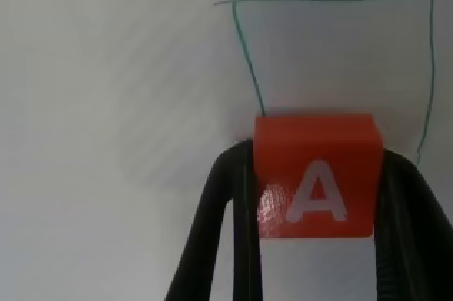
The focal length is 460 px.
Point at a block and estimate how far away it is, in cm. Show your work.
Location: (316, 150)
Edge pixels: (257, 176), (379, 176)
Size in the image = 379 - 257 = 122 px
Real size ≈ 2.8 cm
Distance = focal length * real size / size in the image = 460 * 2.8 / 122 = 10.6 cm
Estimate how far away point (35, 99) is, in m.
0.118
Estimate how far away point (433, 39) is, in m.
0.114
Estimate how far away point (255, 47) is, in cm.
11.4
